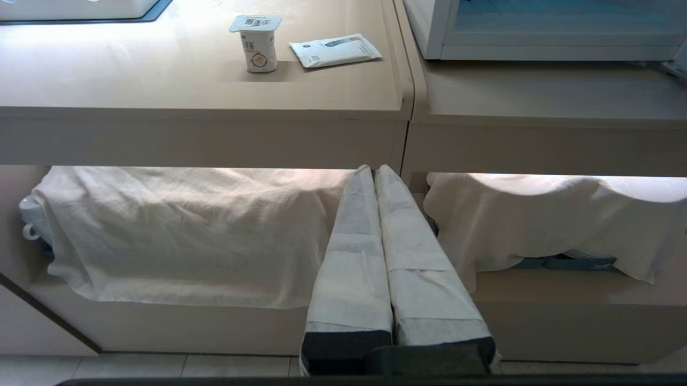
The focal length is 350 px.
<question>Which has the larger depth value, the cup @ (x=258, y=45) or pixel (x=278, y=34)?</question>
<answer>Pixel (x=278, y=34).</answer>
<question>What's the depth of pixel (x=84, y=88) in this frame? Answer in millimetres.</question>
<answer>~466 mm.</answer>
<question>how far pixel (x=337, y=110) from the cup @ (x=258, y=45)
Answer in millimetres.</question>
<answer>~150 mm.</answer>
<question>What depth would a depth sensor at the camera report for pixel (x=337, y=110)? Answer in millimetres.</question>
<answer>~428 mm.</answer>
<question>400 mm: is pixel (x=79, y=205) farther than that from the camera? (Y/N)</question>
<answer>Y.</answer>
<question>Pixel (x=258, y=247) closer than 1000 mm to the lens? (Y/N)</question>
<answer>Y.</answer>
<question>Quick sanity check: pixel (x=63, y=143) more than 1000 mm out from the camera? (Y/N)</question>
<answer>N.</answer>
